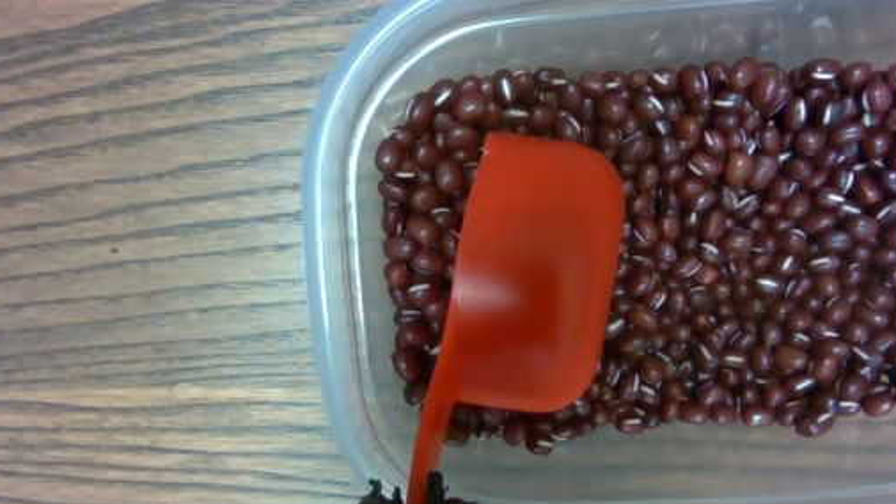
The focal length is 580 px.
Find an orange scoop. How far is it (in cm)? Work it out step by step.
Location: (538, 245)
Endpoints: (447, 321), (598, 354)
Apparent size = √((598 - 447)² + (354 - 321)²) = 155 px
Real size ≈ 3.3 cm
Depth = focal length × real size / apparent size = 580 × 3.3 / 155 = 12.3 cm
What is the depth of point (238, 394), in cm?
19.0
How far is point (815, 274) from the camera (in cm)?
14.8
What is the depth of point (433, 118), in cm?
14.6
